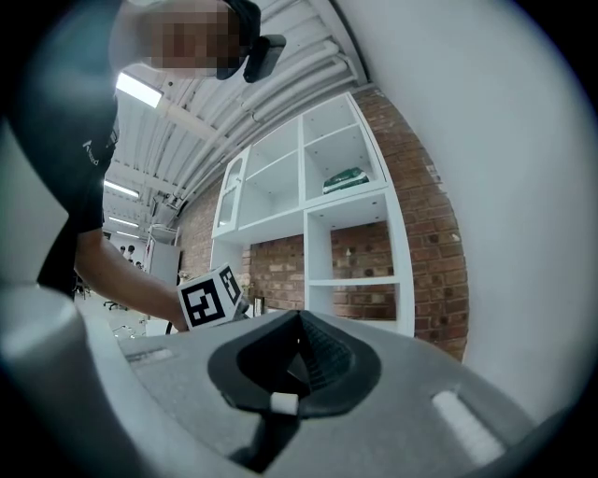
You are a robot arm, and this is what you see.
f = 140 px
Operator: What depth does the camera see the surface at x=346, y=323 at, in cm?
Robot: 8.6
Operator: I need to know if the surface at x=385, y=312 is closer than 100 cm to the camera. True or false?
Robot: true
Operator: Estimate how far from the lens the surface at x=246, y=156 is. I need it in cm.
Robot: 87.9
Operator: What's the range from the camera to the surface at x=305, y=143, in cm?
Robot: 61.8
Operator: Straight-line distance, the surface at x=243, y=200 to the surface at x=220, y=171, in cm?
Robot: 176.0
